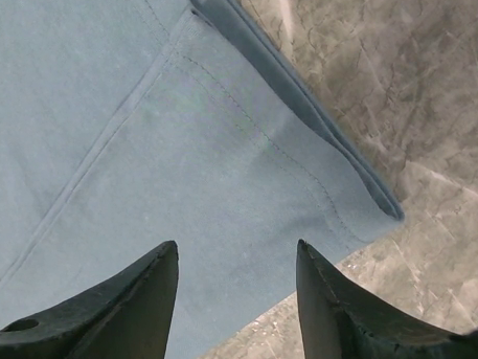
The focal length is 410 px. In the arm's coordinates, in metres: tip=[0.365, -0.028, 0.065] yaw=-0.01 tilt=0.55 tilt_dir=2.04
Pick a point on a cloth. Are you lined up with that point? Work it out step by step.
Cloth: at (103, 110)
Where the gripper would land: (270, 199)
Gap right in the image ≈ -0.083 m
Gap up in the image ≈ 0.039 m
Image right, in the arm's axes = (cos(yaw), sin(yaw)) = (cos(-0.01), sin(-0.01)) = (1.000, -0.010)
Image up, in the arm's axes = (-sin(yaw), cos(yaw)) = (0.010, 1.000)
Move = gap right × image right + gap up × image up = -0.083 × (1.000, -0.010) + 0.039 × (0.010, 1.000) = (-0.083, 0.040) m
Target = tip + move = (0.365, -0.028) + (-0.083, 0.040) = (0.282, 0.012) m
Length of the move = √((-0.083)² + 0.040²) = 0.092 m
Lined up (within 0.02 m)? 0.092 ≥ 0.02, so no
